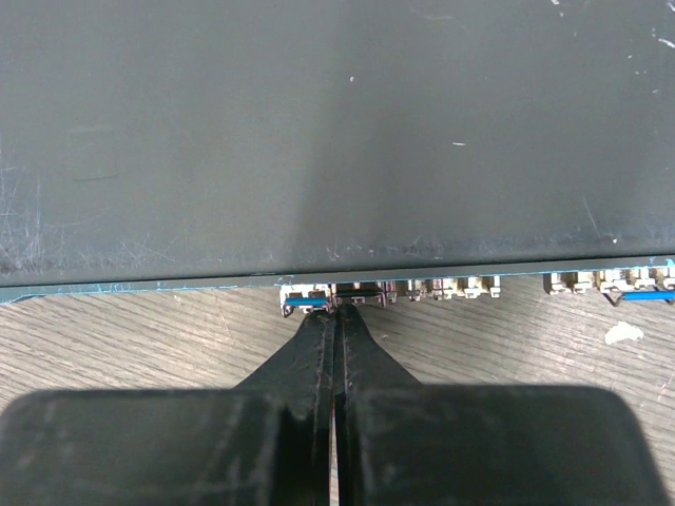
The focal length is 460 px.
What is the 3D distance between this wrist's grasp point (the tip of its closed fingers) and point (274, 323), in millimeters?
22

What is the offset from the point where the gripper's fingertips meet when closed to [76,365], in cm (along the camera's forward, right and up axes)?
(2.2, -9.7, -2.2)

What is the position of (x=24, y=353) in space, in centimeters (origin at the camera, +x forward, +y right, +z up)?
(17.5, -12.0, -3.9)

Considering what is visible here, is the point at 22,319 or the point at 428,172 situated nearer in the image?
the point at 428,172

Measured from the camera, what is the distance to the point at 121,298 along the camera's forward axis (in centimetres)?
16.6

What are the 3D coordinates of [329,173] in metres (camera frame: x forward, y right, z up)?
(0.111, -0.002, 0.019)

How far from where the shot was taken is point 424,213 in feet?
0.35

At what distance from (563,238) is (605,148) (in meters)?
0.02

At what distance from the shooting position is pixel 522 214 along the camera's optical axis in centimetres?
10.2

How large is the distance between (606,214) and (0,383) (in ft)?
0.71

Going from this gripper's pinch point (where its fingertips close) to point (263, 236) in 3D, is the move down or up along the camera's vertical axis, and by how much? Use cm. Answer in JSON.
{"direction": "up", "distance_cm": 2.4}

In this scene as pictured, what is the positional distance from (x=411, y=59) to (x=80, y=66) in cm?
8.7

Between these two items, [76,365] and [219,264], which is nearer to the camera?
[219,264]

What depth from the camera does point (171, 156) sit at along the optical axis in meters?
0.12

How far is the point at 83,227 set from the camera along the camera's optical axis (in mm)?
122

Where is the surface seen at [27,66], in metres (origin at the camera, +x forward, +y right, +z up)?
(0.125, -0.084, 0.051)

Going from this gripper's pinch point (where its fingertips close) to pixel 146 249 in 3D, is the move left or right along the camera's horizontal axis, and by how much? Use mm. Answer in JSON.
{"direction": "left", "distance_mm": 49}

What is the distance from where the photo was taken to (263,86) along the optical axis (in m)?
0.11

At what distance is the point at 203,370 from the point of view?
162mm

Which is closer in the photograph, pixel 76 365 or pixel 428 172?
pixel 428 172

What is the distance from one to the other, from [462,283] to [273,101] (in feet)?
0.21

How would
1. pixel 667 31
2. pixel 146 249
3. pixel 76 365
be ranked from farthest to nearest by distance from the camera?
pixel 76 365, pixel 146 249, pixel 667 31

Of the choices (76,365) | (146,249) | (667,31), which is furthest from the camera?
(76,365)

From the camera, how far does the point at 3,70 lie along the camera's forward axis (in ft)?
0.41

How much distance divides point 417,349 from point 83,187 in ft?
0.36

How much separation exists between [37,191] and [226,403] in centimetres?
11.9

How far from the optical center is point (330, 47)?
0.11m
